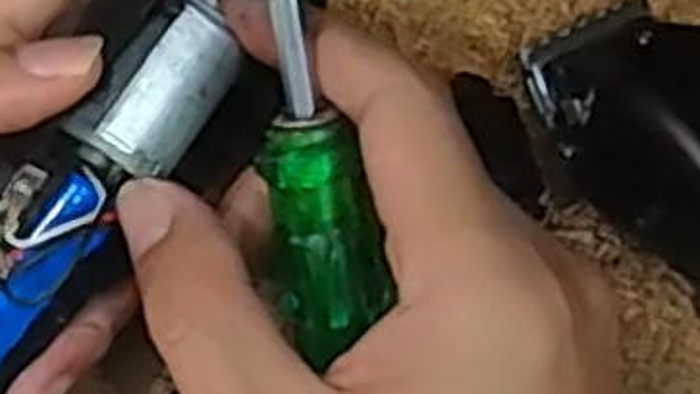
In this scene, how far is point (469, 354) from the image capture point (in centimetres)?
22.1

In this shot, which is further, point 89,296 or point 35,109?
point 89,296

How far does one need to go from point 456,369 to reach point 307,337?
45 millimetres

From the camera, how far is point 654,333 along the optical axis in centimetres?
33.2

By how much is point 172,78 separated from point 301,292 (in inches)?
2.07

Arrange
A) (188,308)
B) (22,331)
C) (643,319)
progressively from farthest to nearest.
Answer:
1. (643,319)
2. (22,331)
3. (188,308)

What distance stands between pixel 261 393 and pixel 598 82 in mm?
142

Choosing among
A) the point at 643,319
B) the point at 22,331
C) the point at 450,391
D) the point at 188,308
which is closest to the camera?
the point at 450,391

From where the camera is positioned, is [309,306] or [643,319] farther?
[643,319]

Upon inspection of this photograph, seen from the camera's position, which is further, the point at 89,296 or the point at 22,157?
the point at 89,296

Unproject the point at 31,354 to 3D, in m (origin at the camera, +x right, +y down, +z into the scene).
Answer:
(-0.070, 0.035, 0.272)

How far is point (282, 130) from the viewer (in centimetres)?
24.8

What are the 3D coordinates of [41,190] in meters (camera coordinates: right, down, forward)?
(-0.066, -0.001, 0.261)

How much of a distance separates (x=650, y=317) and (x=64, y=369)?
0.509ft

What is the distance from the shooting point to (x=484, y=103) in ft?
1.138

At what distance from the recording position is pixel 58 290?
0.897 feet

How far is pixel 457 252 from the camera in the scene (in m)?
0.225

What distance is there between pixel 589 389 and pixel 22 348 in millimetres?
123

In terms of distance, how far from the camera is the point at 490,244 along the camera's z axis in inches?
8.84

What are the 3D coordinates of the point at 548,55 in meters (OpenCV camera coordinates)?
(0.055, -0.039, 0.348)

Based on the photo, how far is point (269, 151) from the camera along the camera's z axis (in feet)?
0.816

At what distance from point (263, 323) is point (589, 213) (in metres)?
0.137

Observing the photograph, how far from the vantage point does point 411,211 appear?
231 millimetres
